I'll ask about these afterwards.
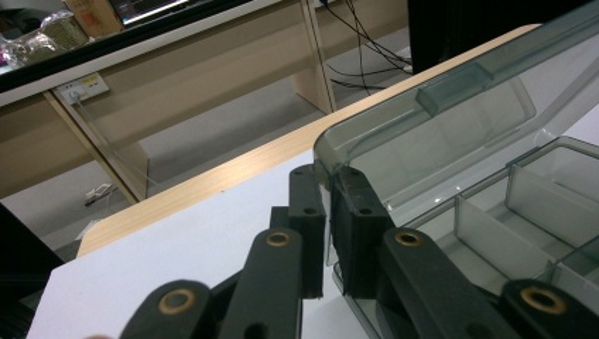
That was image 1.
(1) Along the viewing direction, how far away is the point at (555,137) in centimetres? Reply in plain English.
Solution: Maybe 21.8 centimeters.
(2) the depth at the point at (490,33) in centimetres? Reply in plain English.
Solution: I'd say 116.7 centimeters.
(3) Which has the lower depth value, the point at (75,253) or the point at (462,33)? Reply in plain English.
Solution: Should be the point at (462,33).
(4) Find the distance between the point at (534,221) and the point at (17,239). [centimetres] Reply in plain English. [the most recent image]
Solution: Best guess: 134.2 centimeters.
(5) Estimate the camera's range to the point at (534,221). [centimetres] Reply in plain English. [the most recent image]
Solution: Estimated at 21.5 centimeters.
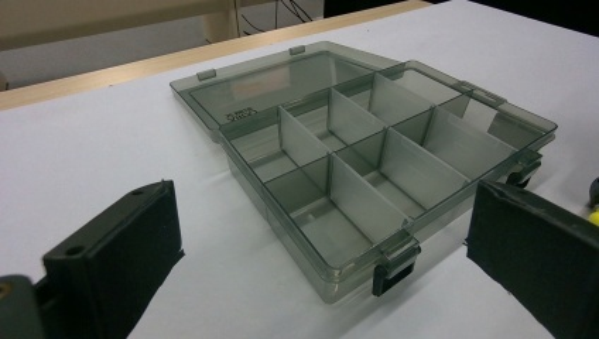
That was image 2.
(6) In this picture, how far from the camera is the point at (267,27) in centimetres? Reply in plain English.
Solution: Close to 223.2 centimeters.
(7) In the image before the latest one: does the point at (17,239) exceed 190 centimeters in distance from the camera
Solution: No
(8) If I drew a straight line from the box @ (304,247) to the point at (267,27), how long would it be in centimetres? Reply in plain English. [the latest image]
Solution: About 235.7 centimeters.
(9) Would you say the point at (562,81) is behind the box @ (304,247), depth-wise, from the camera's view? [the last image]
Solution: Yes
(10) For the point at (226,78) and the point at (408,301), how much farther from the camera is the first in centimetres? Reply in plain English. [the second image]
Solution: Just about 17.0 centimeters.
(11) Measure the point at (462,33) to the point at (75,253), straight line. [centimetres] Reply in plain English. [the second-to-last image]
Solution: My estimate is 202.6 centimeters.
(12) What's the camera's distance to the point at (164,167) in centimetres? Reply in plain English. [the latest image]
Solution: 24.2 centimeters or so.
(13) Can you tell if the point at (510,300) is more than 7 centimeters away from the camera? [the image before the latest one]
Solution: No
